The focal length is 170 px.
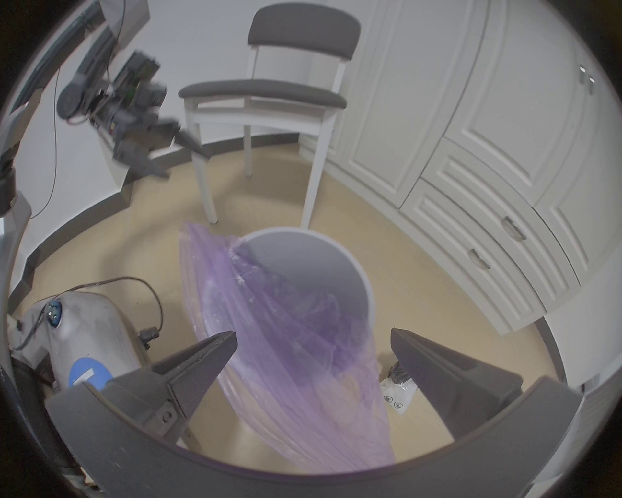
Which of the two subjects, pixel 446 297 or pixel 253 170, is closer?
pixel 446 297

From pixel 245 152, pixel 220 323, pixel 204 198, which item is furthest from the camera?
pixel 245 152

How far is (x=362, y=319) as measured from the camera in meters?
0.205

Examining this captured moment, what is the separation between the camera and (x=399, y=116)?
1.672ft

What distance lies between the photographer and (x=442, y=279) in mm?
604

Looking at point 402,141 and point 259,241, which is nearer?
point 259,241

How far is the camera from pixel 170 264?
0.426 m

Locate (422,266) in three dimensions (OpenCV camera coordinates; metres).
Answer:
(0.473, 0.074, 0.629)

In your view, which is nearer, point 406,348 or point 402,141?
point 406,348

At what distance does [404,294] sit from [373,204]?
493mm

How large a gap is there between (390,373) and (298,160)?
1.158 meters

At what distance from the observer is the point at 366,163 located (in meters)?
0.736

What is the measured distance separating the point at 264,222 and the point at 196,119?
401mm

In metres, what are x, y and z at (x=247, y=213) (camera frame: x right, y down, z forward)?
(-0.248, -0.140, 0.625)

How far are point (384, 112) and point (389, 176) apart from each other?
10.98 inches

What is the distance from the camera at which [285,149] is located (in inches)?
44.19

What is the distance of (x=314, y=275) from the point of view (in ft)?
1.004

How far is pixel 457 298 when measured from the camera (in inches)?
21.88

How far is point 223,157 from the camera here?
2.985 ft

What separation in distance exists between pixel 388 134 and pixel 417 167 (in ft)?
0.617

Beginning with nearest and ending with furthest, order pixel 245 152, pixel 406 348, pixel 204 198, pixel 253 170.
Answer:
pixel 406 348 → pixel 204 198 → pixel 245 152 → pixel 253 170

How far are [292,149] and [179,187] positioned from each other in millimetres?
830

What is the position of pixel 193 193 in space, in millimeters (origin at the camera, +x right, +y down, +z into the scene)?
(-537, -253, 645)
